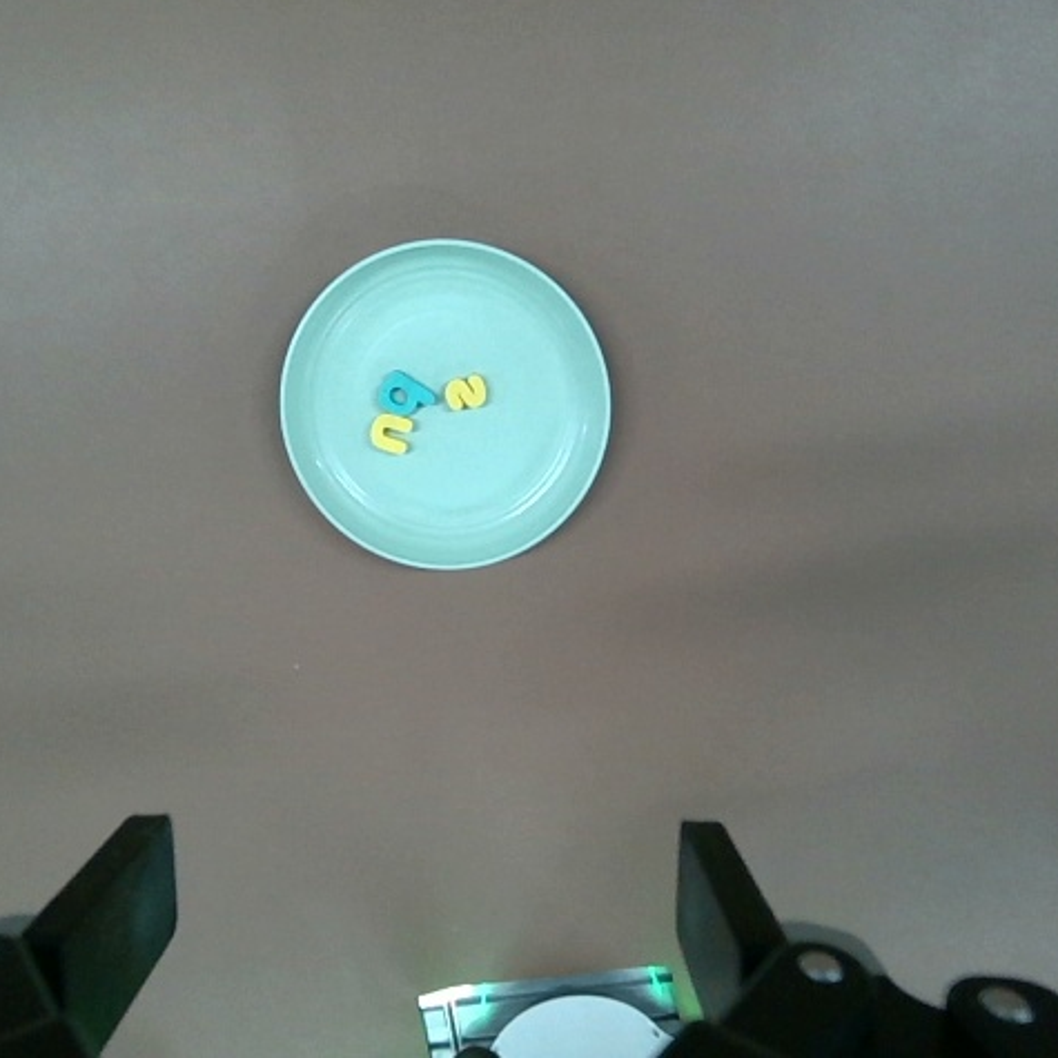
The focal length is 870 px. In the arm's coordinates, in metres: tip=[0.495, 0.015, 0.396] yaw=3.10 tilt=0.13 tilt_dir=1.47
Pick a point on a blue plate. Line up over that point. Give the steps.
Blue plate: at (497, 473)
Where the gripper would land: (472, 470)
Gap right in the picture ≈ 0.016 m
Gap up in the picture ≈ -0.001 m
Picture right, in the arm's axes = (cos(yaw), sin(yaw)) = (cos(3.10), sin(3.10)) = (-0.999, 0.042)
Picture up, in the arm's axes = (-sin(yaw), cos(yaw)) = (-0.042, -0.999)
Move = gap right × picture right + gap up × picture up = 0.016 × (-0.999, 0.042) + (-0.001) × (-0.042, -0.999) = (-0.016, 0.002) m
New position = tip + move = (0.495, 0.015) + (-0.016, 0.002) = (0.479, 0.017) m
Distance to move = √((-0.016)² + 0.002²) = 0.016 m
Lined up to begin with (within 0.02 m)? 0.016 < 0.02, so yes
